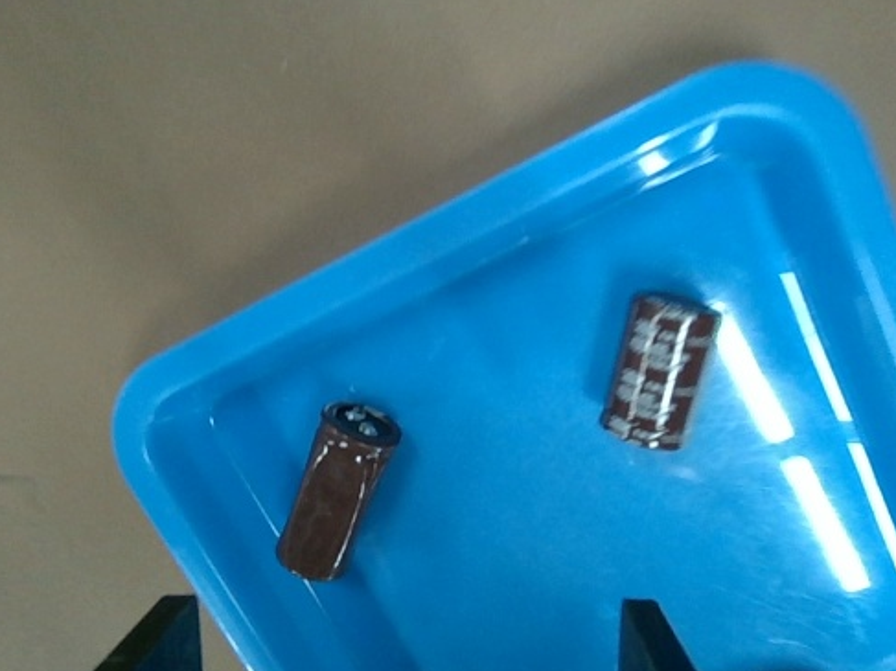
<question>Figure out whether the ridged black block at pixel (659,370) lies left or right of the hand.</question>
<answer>Right for the ridged black block at pixel (659,370).</answer>
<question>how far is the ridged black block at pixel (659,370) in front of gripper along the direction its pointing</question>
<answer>0.060 m in the pointing direction.</answer>
